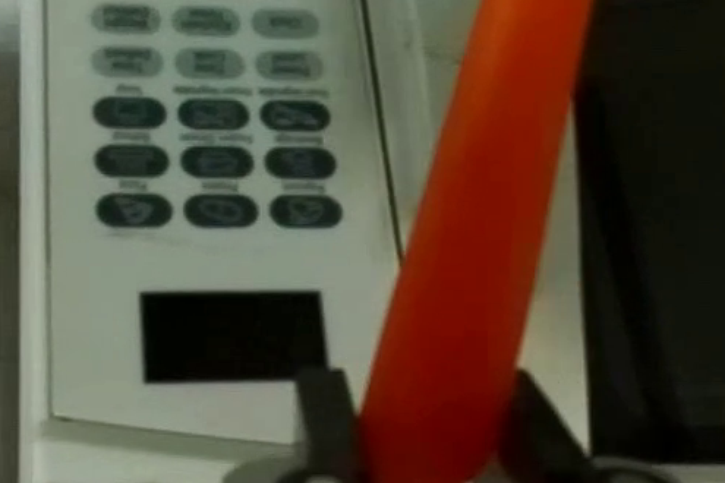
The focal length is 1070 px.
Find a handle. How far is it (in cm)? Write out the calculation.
Pixel: (491, 163)
Endpoints: (440, 131), (558, 161)
Span in the image = √((558 - 440)² + (161 - 131)²) = 122 px
Actual span ≈ 1.7 cm
Distance = focal length × actual span / span in the image = 1070 × 1.7 / 122 = 14.9 cm
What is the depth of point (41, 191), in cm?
22.9
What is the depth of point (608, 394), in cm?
22.3
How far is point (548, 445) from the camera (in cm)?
14.1
